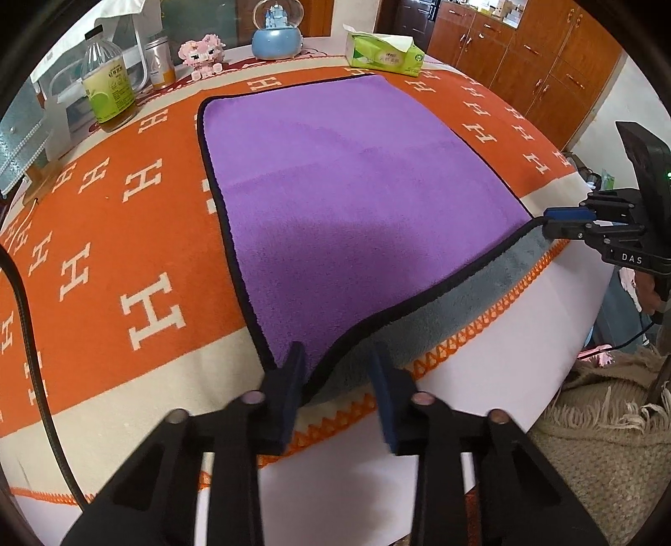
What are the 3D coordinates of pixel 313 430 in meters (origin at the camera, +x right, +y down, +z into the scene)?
(-0.011, 0.081, 0.127)

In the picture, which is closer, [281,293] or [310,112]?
[281,293]

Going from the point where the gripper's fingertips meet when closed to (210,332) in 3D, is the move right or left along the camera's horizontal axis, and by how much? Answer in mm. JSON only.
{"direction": "left", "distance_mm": 75}

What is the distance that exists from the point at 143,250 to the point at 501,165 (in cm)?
40.0

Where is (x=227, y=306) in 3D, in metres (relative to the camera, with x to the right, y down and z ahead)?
(-0.067, 0.014, 0.152)

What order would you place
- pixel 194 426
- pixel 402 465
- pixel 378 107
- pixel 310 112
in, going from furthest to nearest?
pixel 378 107
pixel 310 112
pixel 402 465
pixel 194 426

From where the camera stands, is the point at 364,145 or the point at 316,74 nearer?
the point at 364,145

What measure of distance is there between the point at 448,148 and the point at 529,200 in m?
0.120

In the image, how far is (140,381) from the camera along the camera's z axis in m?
0.124

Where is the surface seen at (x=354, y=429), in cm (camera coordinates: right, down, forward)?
(1.2, 8.2, 13.0)

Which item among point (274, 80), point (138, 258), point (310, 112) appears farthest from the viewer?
point (274, 80)

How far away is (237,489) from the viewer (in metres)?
0.039

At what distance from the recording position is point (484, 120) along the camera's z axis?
0.315m

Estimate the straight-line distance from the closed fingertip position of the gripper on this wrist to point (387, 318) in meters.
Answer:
0.037

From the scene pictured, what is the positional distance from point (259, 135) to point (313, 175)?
82 mm

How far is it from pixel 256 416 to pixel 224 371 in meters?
0.082

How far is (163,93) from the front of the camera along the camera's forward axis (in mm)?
284

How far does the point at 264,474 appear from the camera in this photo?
11.3 centimetres

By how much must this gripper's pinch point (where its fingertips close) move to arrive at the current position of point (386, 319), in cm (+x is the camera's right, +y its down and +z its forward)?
(3.0, -1.5, 1.1)

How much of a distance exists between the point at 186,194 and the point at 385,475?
25.5cm

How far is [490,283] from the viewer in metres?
0.160

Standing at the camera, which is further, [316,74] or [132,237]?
[316,74]

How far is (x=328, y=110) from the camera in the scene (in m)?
0.248

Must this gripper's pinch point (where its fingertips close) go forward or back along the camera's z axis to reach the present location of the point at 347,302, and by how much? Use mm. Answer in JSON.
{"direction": "forward", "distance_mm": 26}

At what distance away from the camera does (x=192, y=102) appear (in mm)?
262

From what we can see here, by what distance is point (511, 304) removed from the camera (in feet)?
0.569

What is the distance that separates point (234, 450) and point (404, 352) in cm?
11.3
